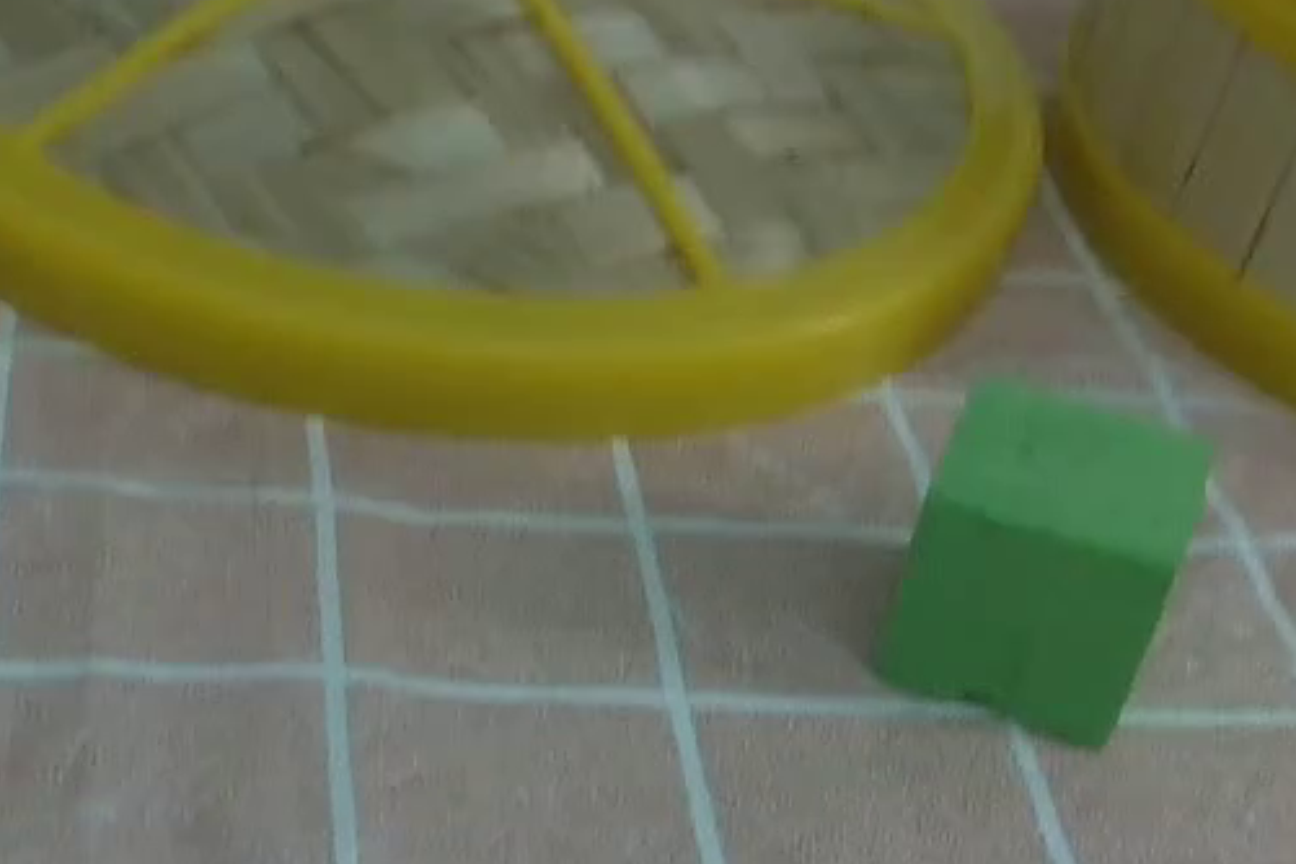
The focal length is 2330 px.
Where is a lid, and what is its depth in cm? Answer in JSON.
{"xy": [441, 47], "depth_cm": 39.5}
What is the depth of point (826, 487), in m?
0.370
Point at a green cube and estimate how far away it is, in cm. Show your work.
Pixel: (1061, 508)
Edges: (995, 711), (1094, 408)
Size in the image = √((1094 − 995)² + (711 − 408)²) = 319 px
True size ≈ 4.5 cm
Distance from the camera = focal length × true size / size in the image = 2330 × 4.5 / 319 = 32.9 cm
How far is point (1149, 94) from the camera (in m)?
0.417
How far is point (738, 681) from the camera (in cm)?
33.3
